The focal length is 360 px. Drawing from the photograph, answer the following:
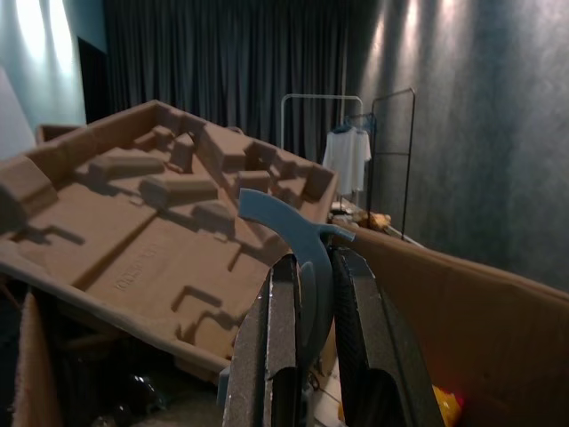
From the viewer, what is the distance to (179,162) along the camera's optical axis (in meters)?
0.51

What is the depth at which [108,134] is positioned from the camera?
0.45 m

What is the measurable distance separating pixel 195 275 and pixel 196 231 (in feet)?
0.22

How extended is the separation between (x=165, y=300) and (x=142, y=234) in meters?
0.09

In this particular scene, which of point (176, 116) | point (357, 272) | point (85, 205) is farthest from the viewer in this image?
point (176, 116)

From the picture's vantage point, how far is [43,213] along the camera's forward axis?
0.34m

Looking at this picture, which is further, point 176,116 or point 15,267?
point 176,116

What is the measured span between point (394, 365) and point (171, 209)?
0.37 metres

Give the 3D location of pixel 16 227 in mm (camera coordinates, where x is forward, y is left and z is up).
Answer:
(322, 240, -16)

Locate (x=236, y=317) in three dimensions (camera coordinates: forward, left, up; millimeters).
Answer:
(325, 43, -97)

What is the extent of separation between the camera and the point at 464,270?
32.9 centimetres

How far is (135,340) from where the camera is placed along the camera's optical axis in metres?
0.27

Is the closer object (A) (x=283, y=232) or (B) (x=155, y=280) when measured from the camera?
(A) (x=283, y=232)

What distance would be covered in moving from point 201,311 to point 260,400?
0.885 feet

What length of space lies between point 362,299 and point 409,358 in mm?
16

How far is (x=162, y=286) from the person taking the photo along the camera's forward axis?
1.068 feet

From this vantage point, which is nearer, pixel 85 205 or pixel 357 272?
pixel 357 272

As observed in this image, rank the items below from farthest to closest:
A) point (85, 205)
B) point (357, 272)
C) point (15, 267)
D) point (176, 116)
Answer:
point (176, 116)
point (85, 205)
point (15, 267)
point (357, 272)

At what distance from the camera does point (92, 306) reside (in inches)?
9.74

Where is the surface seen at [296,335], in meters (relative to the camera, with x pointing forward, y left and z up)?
(0.071, -0.002, -0.025)

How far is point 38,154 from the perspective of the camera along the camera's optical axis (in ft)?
1.17

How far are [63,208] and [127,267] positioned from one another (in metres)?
0.10

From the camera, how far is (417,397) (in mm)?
63
